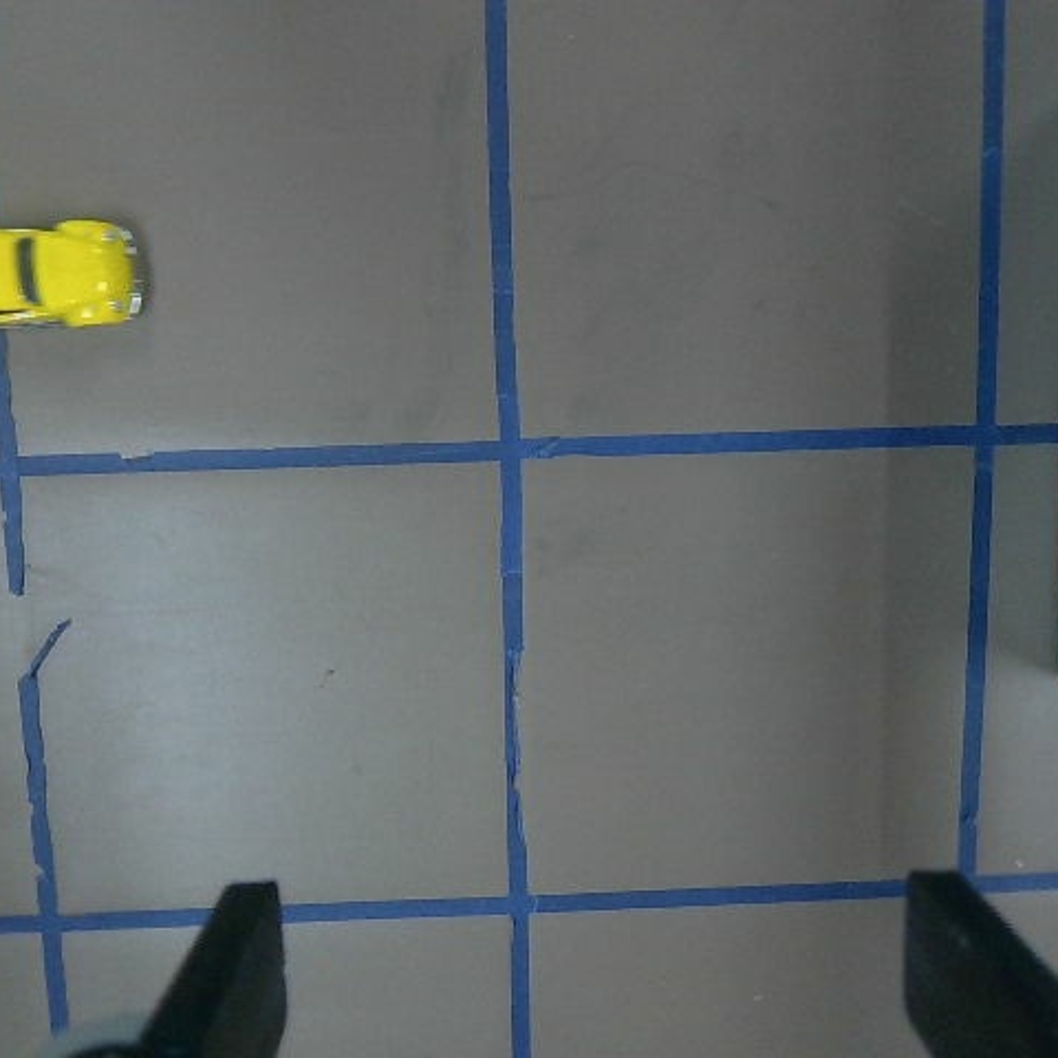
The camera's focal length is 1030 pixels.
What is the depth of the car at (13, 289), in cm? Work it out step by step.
Real span ~ 4.3 cm
Opposite edges: (11, 230), (15, 325)
Apparent span = sqrt((15 - 11)**2 + (325 - 230)**2) = 95 px
Depth = focal length * real span / apparent span = 1030 * 4.3 / 95 = 46.6 cm
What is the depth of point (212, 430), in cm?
50.5
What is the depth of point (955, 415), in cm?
51.4
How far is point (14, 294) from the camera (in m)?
0.469
